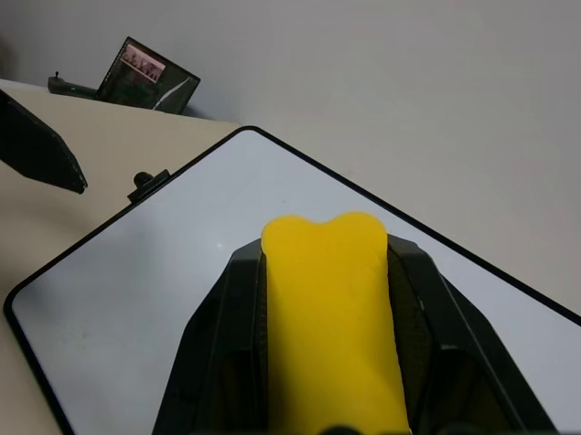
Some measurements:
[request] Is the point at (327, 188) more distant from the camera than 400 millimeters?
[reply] no
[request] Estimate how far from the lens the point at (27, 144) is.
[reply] 177 millimeters
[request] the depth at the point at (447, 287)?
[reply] 72 millimeters
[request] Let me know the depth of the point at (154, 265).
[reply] 209 millimeters
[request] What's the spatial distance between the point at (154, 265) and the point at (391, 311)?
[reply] 164 millimeters
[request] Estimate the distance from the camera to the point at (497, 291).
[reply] 168 millimeters
